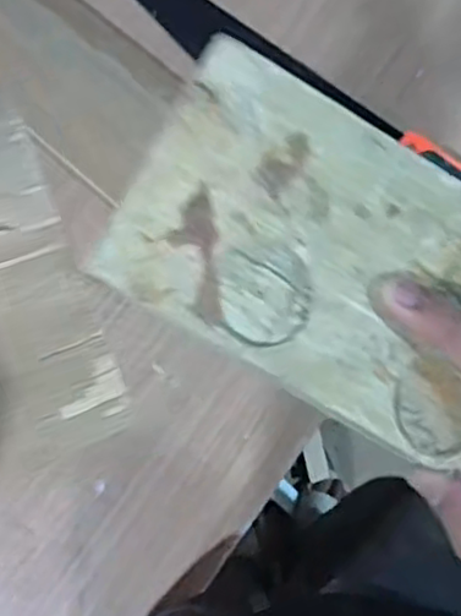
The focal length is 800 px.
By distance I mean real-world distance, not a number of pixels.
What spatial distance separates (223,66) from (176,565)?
0.521 meters

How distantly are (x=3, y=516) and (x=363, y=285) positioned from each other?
509 millimetres

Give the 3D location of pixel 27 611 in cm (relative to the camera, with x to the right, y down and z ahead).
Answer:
(-16.7, 24.6, 67.9)

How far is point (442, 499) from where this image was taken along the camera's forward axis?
0.919 ft

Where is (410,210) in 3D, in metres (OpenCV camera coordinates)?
(0.063, -0.035, 0.282)

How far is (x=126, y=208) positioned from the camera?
25.6 cm

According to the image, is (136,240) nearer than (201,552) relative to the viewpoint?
Yes

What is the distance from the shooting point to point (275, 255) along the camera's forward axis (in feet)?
0.888

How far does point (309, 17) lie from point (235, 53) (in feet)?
1.836

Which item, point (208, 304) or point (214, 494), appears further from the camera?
point (214, 494)

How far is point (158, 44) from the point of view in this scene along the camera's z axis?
0.781m

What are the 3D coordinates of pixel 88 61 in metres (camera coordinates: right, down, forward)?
(-0.140, -0.243, 0.767)

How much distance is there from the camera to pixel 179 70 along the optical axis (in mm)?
775

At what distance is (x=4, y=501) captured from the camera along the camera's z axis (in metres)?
0.692

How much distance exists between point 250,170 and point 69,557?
515 millimetres

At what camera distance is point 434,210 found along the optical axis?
284 mm

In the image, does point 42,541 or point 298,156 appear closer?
point 298,156

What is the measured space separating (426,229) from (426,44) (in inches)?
23.12

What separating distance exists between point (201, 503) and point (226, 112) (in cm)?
49.0

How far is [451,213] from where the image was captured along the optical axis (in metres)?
0.286

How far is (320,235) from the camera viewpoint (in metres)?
0.273
